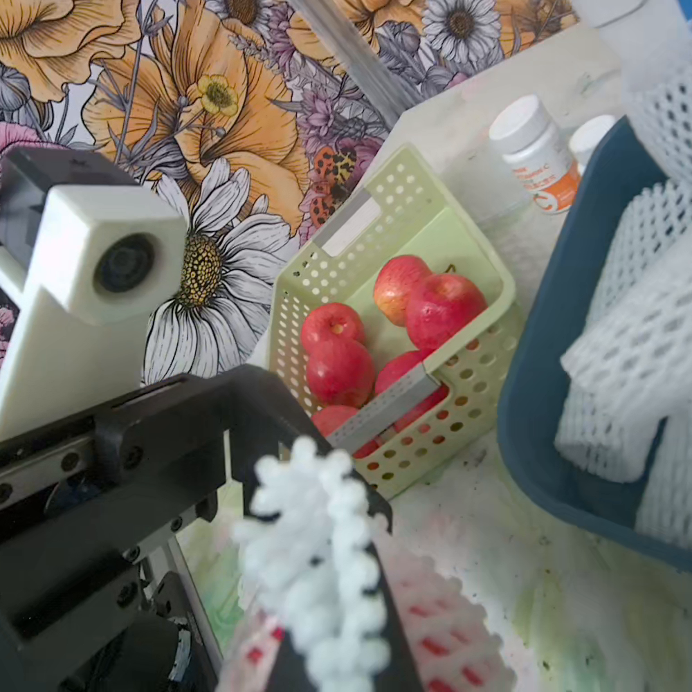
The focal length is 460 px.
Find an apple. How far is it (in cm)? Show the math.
Location: (404, 272)
Edge pixels: (384, 314), (414, 256)
Apparent size = sqrt((414 - 384)^2 + (314 - 256)^2) = 65 px
Actual size: about 5.2 cm
Depth = focal length * actual size / apparent size = 460 * 5.2 / 65 = 36.8 cm
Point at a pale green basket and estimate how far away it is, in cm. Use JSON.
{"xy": [418, 223], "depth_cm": 51.1}
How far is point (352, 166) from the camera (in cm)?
82.0
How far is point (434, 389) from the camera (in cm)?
25.8
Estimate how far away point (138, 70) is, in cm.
65.4
